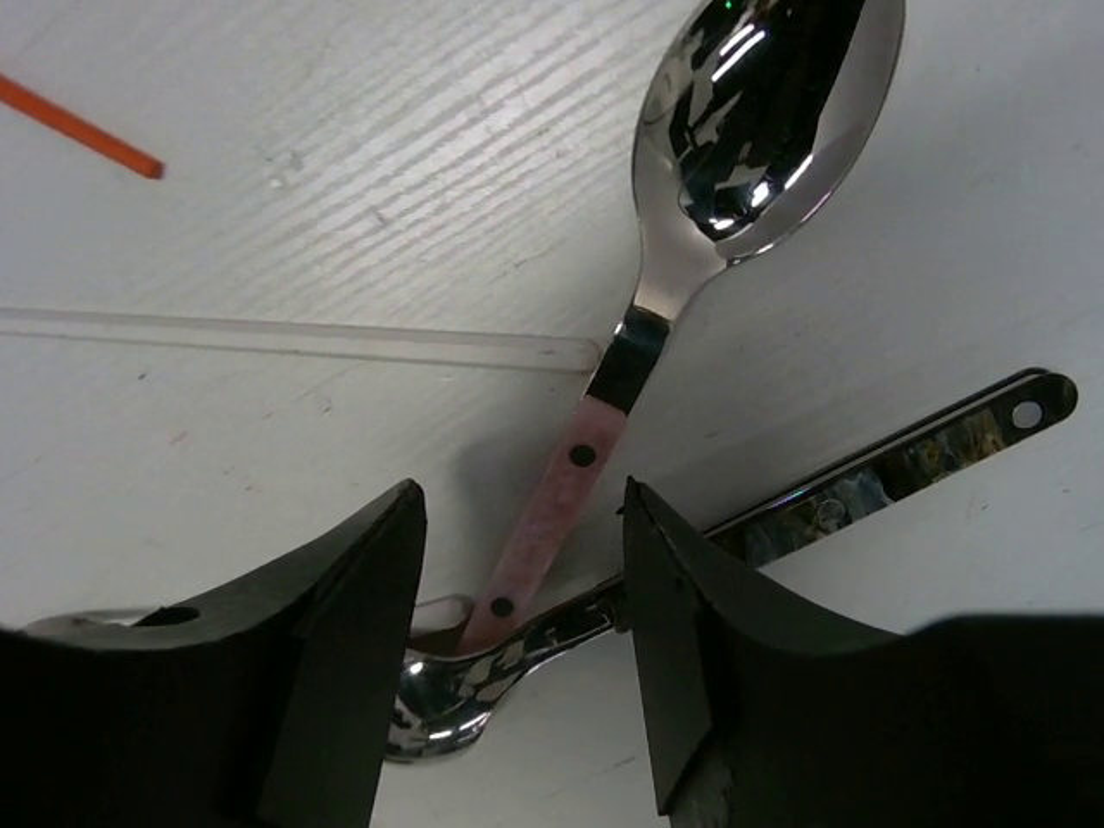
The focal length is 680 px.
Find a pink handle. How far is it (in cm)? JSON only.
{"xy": [554, 509], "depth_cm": 16.0}
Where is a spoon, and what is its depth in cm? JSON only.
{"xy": [768, 90], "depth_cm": 12.5}
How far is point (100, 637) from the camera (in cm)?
6.2
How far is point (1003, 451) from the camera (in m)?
0.15
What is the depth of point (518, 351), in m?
0.16
